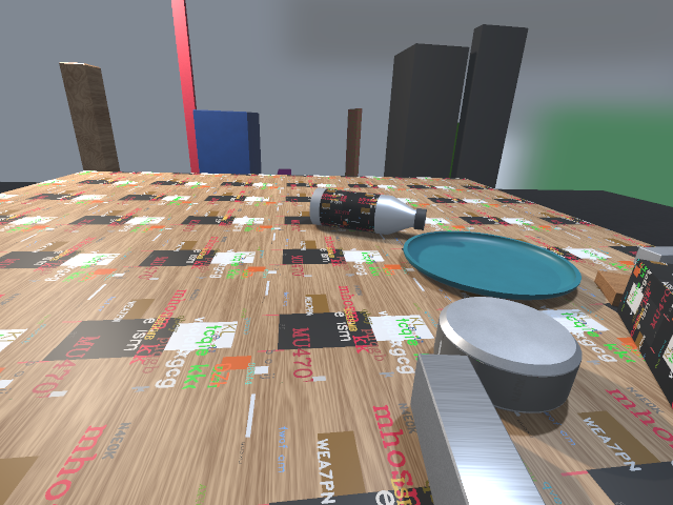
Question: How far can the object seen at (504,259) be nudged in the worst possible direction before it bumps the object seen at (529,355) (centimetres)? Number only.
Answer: 5.2

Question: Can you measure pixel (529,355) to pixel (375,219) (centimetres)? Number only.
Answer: 30.4

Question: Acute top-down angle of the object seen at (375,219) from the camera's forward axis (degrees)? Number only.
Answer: 72

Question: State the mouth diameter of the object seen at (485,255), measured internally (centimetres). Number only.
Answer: 17.9

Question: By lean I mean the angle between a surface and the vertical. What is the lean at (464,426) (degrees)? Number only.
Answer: 90

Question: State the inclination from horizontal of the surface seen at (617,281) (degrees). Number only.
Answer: 0

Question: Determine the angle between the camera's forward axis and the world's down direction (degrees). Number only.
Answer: 69

